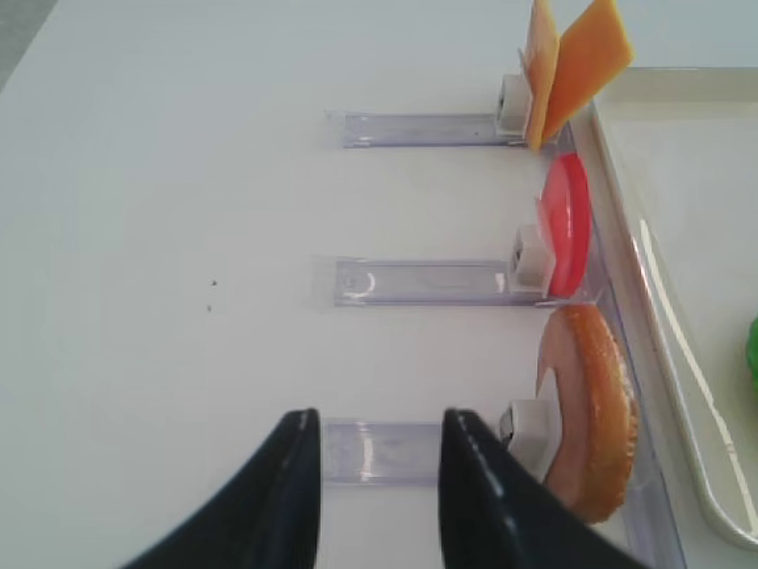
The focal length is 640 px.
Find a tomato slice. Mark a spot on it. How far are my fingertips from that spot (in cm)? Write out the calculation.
Where the fingertips would meet: at (381, 434), depth ≈ 12.1 cm
Tomato slice: at (565, 197), depth ≈ 34.4 cm
Ahead = object depth - fingertip depth = 34.4 - 12.1 = 22.3 cm
Right of the fingertips ≈ 10.0 cm
Down from the fingertips ≈ -7.5 cm
Distance = sqrt(ahead^2 + right^2 + down^2) = sqrt(22.3^2 + 10.0^2 + (-7.5)^2) = 25.6 cm
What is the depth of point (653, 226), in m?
0.43
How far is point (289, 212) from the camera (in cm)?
44.6
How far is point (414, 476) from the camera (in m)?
0.33
